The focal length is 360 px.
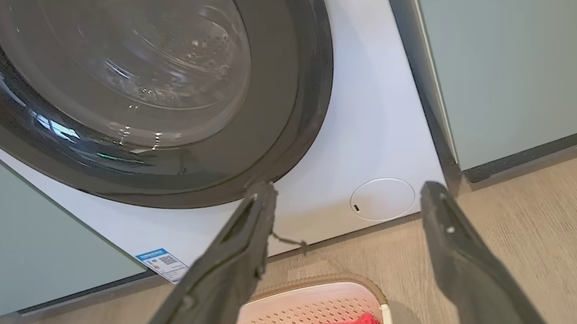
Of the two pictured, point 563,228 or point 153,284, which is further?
point 153,284

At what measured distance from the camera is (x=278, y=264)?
761mm

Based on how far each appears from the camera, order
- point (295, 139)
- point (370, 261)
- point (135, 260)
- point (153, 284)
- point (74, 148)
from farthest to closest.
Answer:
1. point (153, 284)
2. point (135, 260)
3. point (370, 261)
4. point (74, 148)
5. point (295, 139)

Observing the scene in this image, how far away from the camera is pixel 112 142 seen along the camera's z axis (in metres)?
0.56

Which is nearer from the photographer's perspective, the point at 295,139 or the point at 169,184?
the point at 295,139

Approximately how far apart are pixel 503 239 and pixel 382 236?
212 millimetres

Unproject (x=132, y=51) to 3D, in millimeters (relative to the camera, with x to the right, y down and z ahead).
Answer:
(-201, -145, 490)

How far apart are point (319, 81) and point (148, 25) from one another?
224mm

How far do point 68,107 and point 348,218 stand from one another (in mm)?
459

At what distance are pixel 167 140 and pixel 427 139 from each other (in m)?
0.38

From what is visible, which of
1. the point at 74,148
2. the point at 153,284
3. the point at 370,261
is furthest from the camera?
the point at 153,284

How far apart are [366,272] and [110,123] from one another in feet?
1.55

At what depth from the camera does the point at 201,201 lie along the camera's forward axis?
22.73 inches

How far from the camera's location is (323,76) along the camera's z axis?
16.36 inches

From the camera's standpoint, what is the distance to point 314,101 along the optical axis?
0.44m

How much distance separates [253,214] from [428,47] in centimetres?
42.4

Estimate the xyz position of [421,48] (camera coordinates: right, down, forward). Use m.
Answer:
(0.173, -0.150, 0.446)

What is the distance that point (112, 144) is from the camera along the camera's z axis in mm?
562

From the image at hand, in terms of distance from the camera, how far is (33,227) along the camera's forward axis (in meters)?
0.72

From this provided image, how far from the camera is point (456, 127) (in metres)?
0.52

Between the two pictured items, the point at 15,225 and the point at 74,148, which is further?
the point at 15,225

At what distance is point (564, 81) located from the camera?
1.523 feet

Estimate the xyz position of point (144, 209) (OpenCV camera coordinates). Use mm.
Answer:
(-240, 77, 656)
